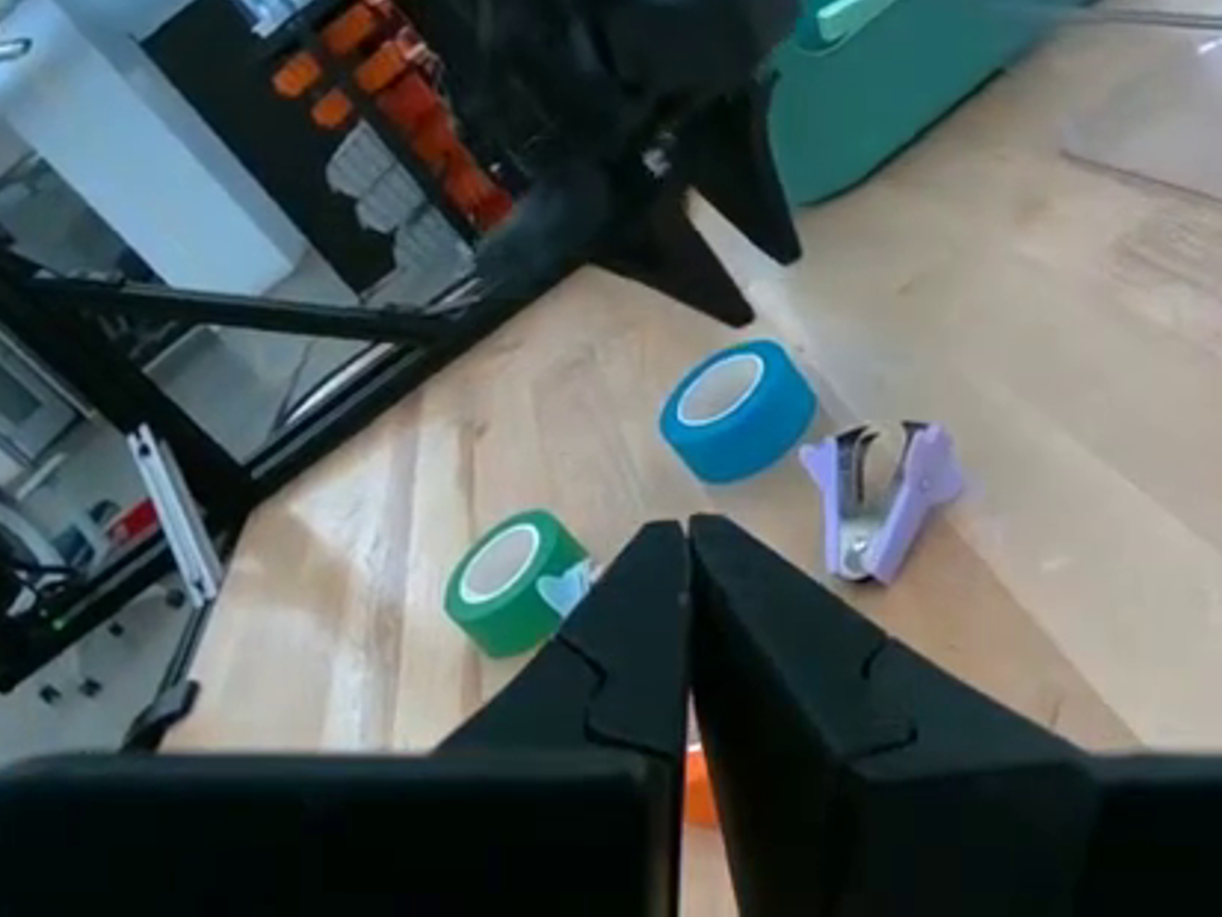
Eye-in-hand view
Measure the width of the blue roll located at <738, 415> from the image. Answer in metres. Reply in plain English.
In reality, the blue roll located at <738, 415> is 0.058m wide.
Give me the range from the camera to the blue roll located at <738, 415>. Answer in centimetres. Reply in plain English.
The camera sees the blue roll located at <738, 415> at a depth of 38.4cm.
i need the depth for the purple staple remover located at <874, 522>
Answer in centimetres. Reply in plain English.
Looking through the camera, the purple staple remover located at <874, 522> is about 30.7cm away.
